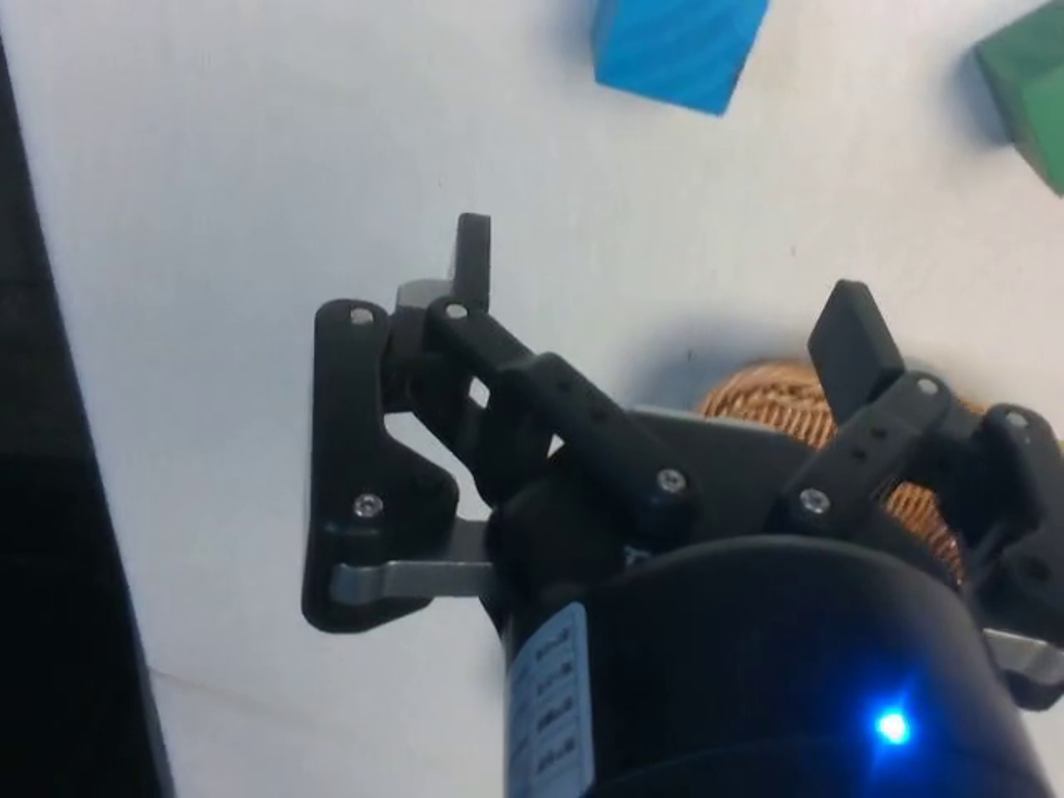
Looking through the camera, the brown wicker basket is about 42 cm away.
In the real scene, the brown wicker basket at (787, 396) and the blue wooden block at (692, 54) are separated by 15 cm, point to point.
